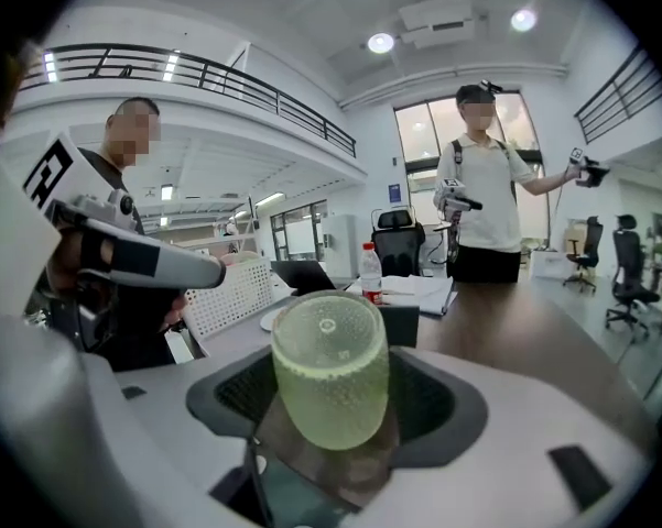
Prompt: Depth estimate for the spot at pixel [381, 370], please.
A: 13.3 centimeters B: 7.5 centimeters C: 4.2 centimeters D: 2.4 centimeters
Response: B

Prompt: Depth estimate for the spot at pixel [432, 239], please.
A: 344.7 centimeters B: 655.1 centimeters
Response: A

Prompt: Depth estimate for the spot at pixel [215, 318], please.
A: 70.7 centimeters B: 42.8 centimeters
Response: B

